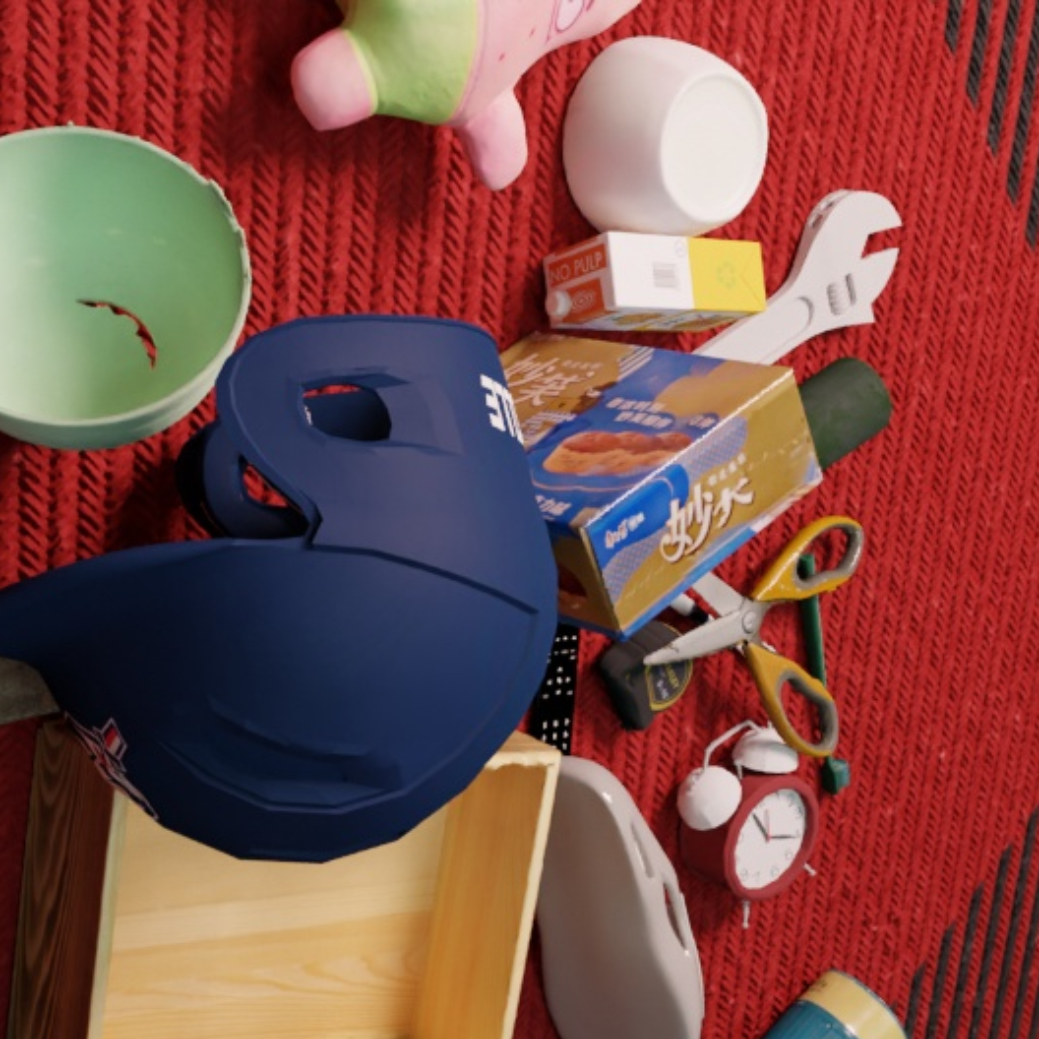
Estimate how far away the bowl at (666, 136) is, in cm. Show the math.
Opposite edges: (563, 135), (769, 135)
Real size across the view ≈ 11.6 cm
Apparent size = 769 - 563 = 206 px
Focal length ≈ 1810 px
Distance from the camera = focal length × real size / apparent size = 1810 × 11.6 / 206 = 101.9 cm
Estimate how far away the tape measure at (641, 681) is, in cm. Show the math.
Opposite edges: (614, 709), (692, 663)
Real size across the view ≈ 5.8 cm
Apparent size = √((692 - 614)² + (709 - 663)²) = 91 px
Distance from the camera = focal length × real size / apparent size = 1810 × 5.8 / 91 = 115.4 cm
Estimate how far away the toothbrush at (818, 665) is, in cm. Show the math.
Opposite edges: (804, 554), (837, 793)
Real size across the view ≈ 16.9 cm
Apparent size = √((837 - 804)² + (793 - 554)²) = 241 px
Distance from the camera = focal length × real size / apparent size = 1810 × 16.9 / 241 = 126.9 cm
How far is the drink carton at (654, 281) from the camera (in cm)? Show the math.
Opposite edges: (544, 281), (765, 281)
Real size across the view ≈ 12.6 cm
Apparent size = 765 - 544 = 221 px
Distance from the camera = focal length × real size / apparent size = 1810 × 12.6 / 221 = 103.2 cm
